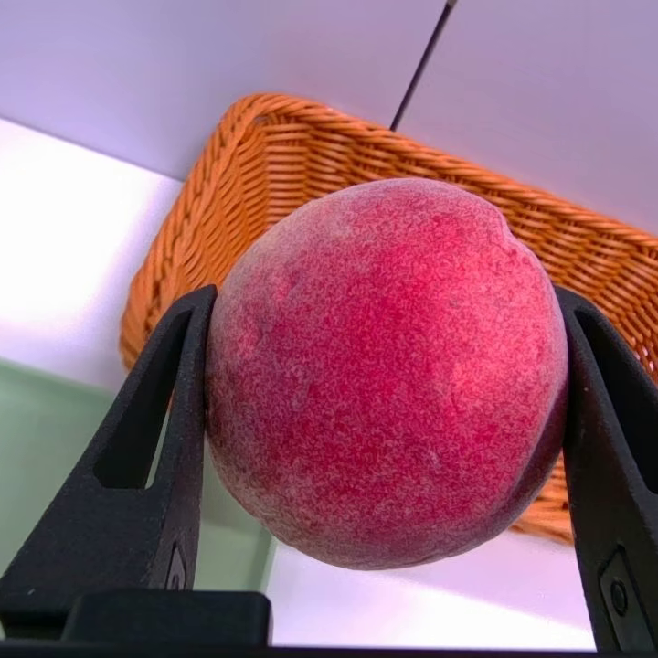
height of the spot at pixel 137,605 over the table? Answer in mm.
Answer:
201
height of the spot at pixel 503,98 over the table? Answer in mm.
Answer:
129
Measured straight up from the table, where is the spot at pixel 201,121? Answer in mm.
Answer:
52
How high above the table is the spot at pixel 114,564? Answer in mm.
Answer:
194
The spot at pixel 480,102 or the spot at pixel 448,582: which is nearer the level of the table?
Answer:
spot at pixel 448,582
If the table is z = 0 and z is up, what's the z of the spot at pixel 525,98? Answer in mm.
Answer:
134
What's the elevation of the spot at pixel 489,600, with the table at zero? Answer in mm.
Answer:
0
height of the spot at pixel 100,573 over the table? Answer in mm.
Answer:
194
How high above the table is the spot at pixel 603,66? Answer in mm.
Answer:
162
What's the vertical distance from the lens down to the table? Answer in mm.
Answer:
270
